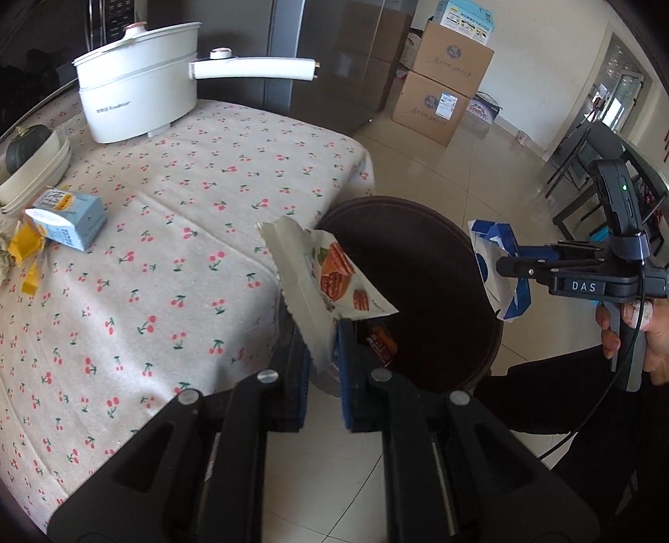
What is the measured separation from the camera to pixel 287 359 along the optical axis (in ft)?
0.285

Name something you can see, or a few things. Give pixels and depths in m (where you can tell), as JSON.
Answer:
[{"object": "snack bag", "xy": [318, 289]}, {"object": "pot", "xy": [138, 100], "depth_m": 0.243}, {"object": "tablecloth", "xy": [200, 175], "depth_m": 0.260}]

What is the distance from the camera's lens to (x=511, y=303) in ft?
0.617

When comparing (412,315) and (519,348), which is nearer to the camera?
(412,315)

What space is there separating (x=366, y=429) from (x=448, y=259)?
0.335 metres

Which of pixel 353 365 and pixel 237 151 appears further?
pixel 237 151

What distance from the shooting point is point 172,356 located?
14.8cm

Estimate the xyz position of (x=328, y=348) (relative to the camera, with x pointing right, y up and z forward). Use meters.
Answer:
(0.002, -0.035, 0.101)

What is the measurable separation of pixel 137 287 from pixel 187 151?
0.209m

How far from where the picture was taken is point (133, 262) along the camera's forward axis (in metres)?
0.183

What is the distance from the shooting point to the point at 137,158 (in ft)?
0.893

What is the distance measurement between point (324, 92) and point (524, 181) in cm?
145.8

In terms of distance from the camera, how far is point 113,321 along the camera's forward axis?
151mm

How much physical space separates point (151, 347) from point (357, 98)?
89.9 centimetres

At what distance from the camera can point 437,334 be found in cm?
38.8

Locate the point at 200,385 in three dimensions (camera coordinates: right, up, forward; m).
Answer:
(-0.083, -0.083, 0.146)

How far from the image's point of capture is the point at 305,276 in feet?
0.366

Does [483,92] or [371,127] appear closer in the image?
[371,127]
